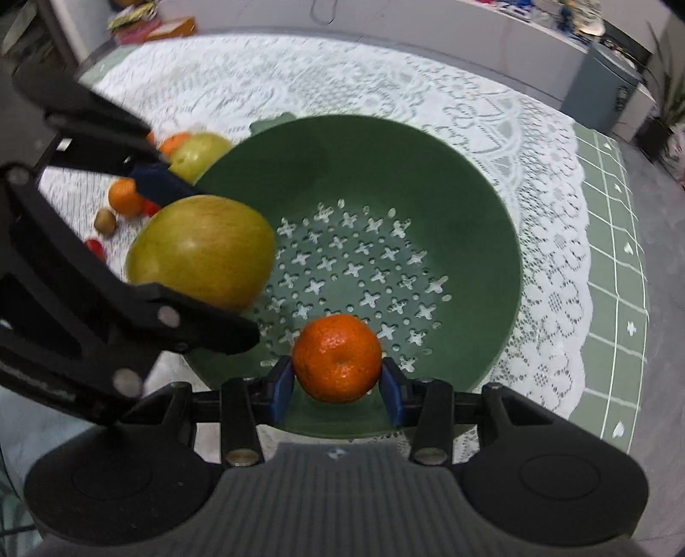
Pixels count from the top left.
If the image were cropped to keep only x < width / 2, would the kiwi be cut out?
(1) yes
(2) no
2

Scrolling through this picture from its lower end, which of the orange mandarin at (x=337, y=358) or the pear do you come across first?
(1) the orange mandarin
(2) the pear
1

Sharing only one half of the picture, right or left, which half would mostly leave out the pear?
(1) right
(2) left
1

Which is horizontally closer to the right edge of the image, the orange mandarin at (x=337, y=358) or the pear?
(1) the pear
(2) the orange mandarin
2

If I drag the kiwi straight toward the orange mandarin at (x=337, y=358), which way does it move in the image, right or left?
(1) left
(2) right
2

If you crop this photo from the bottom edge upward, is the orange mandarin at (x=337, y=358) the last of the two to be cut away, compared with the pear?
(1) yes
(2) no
2

